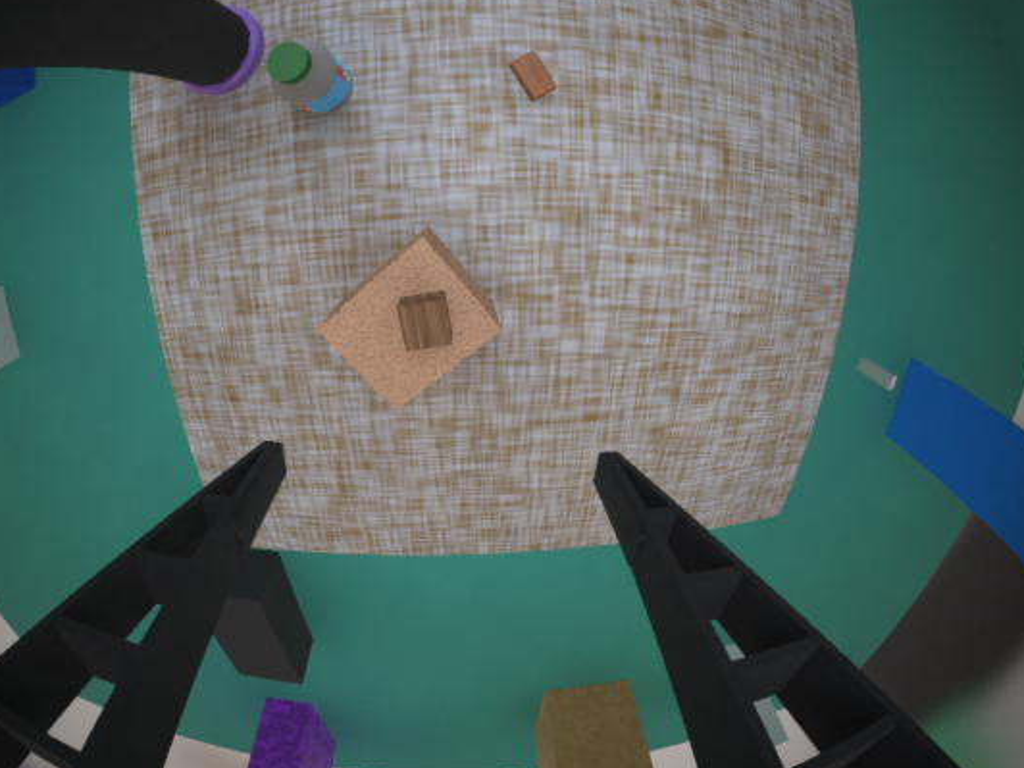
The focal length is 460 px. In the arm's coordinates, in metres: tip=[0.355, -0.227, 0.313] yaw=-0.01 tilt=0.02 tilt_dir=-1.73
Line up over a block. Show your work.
Block: pixel (424, 320)
Where the gripper would land: (446, 275)
Error right in the image ≈ -0.016 m
Error up in the image ≈ -0.027 m
Image right, in the arm's axes = (cos(yaw), sin(yaw)) = (cos(-0.01), sin(-0.01)) = (1.000, -0.010)
Image up, in the arm's axes = (-sin(yaw), cos(yaw)) = (0.010, 1.000)
Move = error right × image right + error up × image up = -0.016 × (1.000, -0.010) + (-0.027) × (0.010, 1.000) = (-0.016, -0.027) m
Target = tip + move = (0.355, -0.227) + (-0.016, -0.027) = (0.339, -0.254) m
Length of the move = √((-0.016)² + (-0.027)²) = 0.031 m
Lined up to begin with (within 0.02 m)? 0.031 ≥ 0.02, so no
